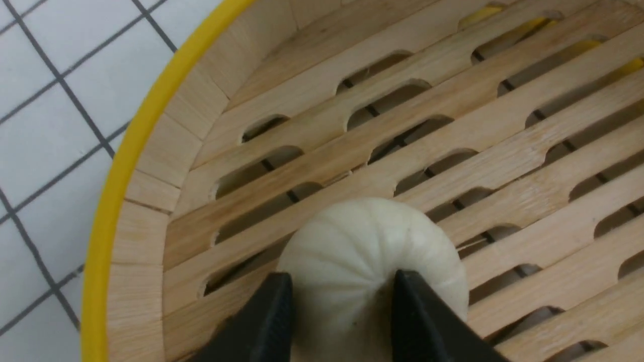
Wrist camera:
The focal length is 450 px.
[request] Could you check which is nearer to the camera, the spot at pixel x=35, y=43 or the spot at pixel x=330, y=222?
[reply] the spot at pixel x=330, y=222
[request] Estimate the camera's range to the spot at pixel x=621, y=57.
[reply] approximately 15.6 cm
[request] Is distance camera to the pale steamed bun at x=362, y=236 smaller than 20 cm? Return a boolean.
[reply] true
